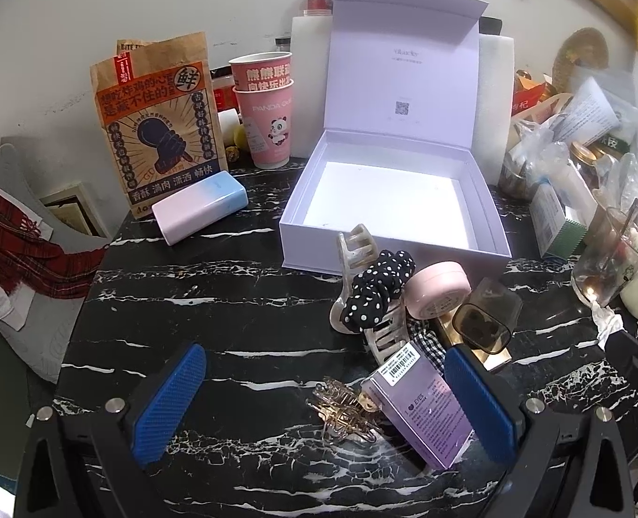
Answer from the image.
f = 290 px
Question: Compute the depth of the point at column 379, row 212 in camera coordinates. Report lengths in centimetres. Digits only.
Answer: 35.5

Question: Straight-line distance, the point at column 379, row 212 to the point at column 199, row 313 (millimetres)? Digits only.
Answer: 241

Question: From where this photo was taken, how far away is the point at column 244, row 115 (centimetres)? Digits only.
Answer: 36.8

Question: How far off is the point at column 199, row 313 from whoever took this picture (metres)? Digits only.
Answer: 0.265

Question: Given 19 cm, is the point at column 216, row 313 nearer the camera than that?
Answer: No.

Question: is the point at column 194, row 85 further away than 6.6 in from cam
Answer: Yes.

